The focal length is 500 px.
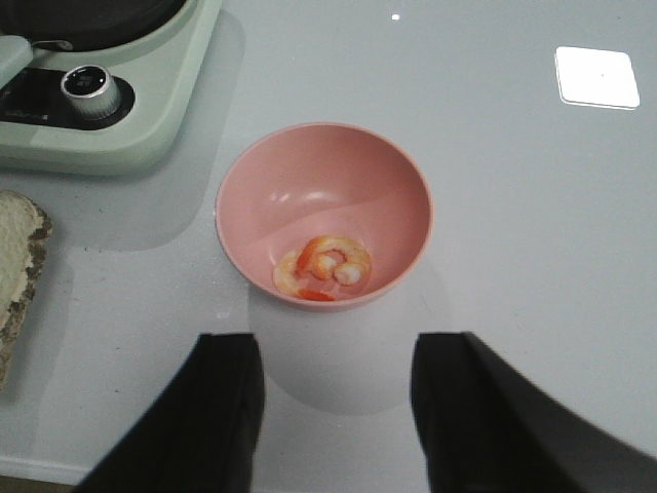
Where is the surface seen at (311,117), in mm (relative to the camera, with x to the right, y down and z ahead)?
(-12, -98, 425)

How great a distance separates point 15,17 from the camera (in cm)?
37.5

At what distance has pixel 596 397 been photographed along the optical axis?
1.025ft

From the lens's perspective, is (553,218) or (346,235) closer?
(346,235)

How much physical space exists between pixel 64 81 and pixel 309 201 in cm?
17.8

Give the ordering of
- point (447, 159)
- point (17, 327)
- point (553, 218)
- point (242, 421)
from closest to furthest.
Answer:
1. point (242, 421)
2. point (17, 327)
3. point (553, 218)
4. point (447, 159)

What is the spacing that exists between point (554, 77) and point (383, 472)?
14.26 inches

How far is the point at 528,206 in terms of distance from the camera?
1.255 ft

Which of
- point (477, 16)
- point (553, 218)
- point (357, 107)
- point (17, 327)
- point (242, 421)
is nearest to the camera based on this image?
point (242, 421)

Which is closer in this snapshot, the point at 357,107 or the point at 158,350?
the point at 158,350

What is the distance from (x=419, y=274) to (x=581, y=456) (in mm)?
284

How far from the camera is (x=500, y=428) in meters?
0.084

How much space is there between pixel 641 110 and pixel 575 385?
25.8 cm

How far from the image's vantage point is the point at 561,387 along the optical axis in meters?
0.315

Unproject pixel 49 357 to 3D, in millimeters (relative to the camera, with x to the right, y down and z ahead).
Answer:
(-173, 77, 321)

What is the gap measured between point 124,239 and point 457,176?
25.4cm

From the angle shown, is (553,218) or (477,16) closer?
(553,218)

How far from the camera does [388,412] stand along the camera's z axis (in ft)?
1.007

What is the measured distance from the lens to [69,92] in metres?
0.326

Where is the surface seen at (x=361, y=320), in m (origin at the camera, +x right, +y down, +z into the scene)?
(0.024, 0.057, 0.336)

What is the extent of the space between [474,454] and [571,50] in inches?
19.13

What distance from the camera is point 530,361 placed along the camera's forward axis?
1.061 ft

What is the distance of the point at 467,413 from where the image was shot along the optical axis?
0.288ft
